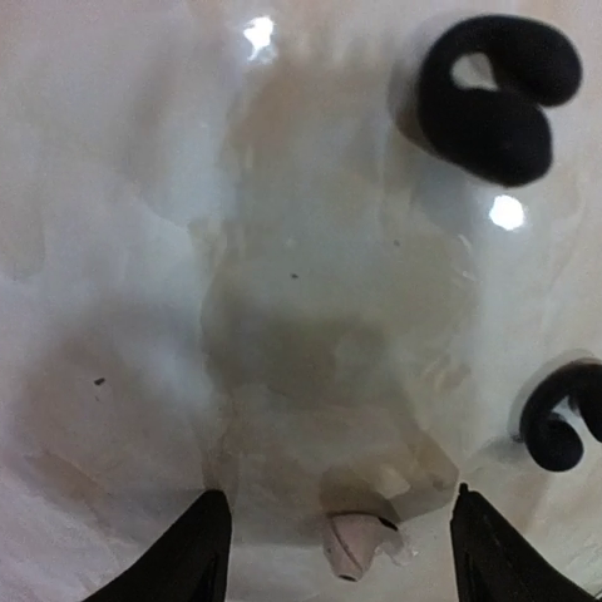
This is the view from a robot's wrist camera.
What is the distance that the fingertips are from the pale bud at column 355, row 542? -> About 0.7 centimeters
